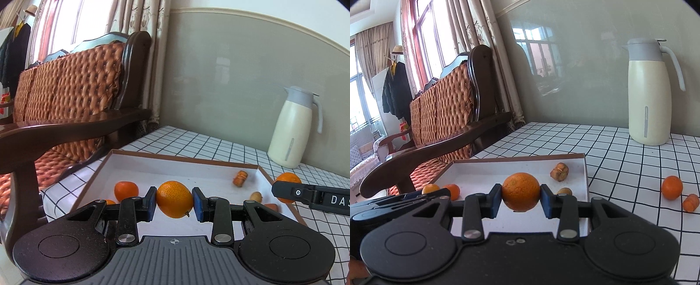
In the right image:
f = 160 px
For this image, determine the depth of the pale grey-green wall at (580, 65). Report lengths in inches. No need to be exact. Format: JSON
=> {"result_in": 19}
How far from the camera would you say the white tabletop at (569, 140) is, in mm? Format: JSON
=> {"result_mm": 471}
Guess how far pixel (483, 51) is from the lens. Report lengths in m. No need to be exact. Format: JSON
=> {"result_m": 0.62}
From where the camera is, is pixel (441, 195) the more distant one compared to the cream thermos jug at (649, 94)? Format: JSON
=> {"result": false}
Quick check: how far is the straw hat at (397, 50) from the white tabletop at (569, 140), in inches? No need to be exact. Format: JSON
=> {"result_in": 98}
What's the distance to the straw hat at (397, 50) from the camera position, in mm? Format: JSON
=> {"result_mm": 1456}
